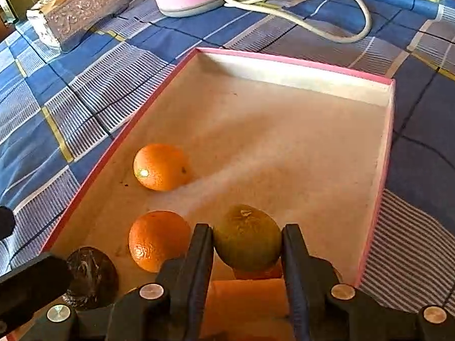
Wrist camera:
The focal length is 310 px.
Does the greenish fruit located at (x=245, y=235) measure over 6 centimeters across?
Answer:
no
Which vertical direction in the frame gets the pink-rimmed tray located at (x=290, y=137) over to the greenish fruit located at (x=245, y=235)?
Answer:
down
The greenish fruit located at (x=245, y=235) stays put; to reach it, must the pink-rimmed tray located at (x=290, y=137) move farther from the camera or closer to it?
Answer:
closer
